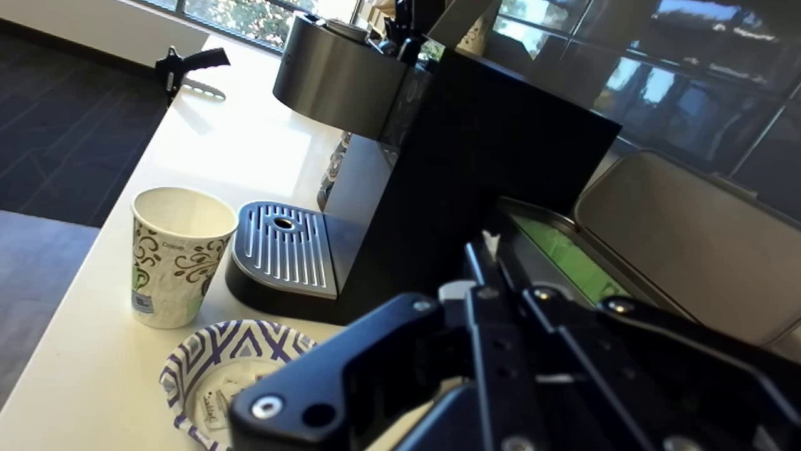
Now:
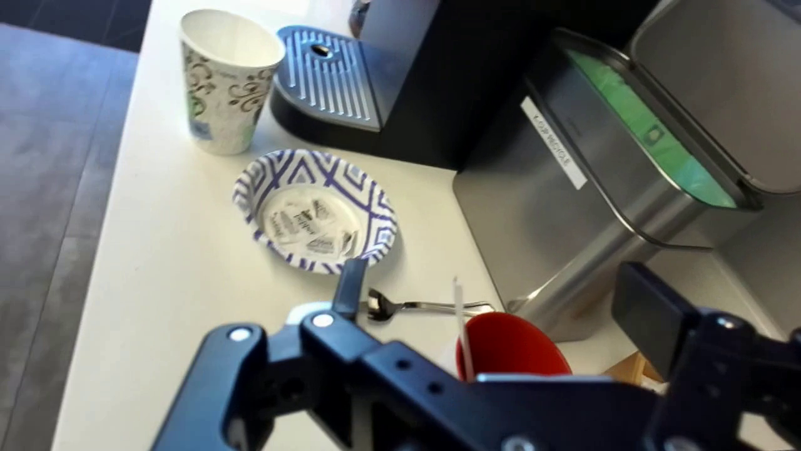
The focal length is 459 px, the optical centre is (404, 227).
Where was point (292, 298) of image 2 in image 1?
out of view
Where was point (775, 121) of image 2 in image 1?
[722, 276]
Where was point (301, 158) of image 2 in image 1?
[248, 329]
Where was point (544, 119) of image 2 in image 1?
hidden
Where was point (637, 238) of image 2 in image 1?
hidden
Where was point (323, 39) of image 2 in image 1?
[288, 212]
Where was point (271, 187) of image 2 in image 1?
[210, 363]
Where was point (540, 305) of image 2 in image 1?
out of view
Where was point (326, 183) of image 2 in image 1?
[274, 355]
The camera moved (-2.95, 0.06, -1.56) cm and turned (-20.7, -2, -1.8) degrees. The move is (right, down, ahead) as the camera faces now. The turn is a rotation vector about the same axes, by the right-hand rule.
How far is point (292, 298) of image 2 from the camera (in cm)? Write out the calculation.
In image 1: out of view, so can't triangulate
Depth ~ 38.8 cm
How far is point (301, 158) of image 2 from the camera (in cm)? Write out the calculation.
In image 1: (248, 329)
Lens distortion: small
Without the rotation = (248, 329) rotated by (20.7, 2, 1.8) degrees = (267, 156)
Shift in x = 267 - 301 = -34 px
Pixels from centre = 267 - 404 = -137 px
Depth = (focal length * move right - pixels from centre * move ahead) / shift = (459 * (-2.95) - (-137) * (-1.56)) / (-34) = (-1354.05 - 213.72) / (-34) = -1567.77 / (-34) = 46.1 cm
